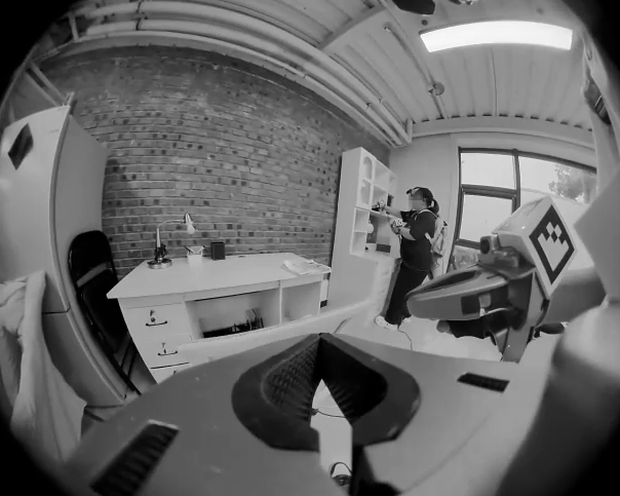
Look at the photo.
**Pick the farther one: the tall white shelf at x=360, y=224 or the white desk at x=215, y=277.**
Of the tall white shelf at x=360, y=224 and the white desk at x=215, y=277, the one sitting further away is the tall white shelf.

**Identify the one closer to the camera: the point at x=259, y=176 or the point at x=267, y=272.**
From the camera's viewpoint, the closer of the point at x=259, y=176 and the point at x=267, y=272 is the point at x=267, y=272.

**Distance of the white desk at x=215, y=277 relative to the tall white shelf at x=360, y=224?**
The segment joining the tall white shelf at x=360, y=224 and the white desk at x=215, y=277 has a length of 1.51 m.

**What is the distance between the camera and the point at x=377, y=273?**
In camera coordinates, the point at x=377, y=273 has a depth of 1.38 m.

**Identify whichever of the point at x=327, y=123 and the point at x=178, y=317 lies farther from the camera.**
Ranking the point at x=327, y=123 and the point at x=178, y=317 by depth, the farther comes out as the point at x=327, y=123.

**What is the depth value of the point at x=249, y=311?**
The point at x=249, y=311 is at a depth of 1.25 m.

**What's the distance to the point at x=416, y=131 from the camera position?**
In camera coordinates, the point at x=416, y=131 has a depth of 1.88 m.

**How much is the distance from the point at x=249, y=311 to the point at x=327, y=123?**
The direct distance between the point at x=249, y=311 and the point at x=327, y=123 works out to 2.12 m.

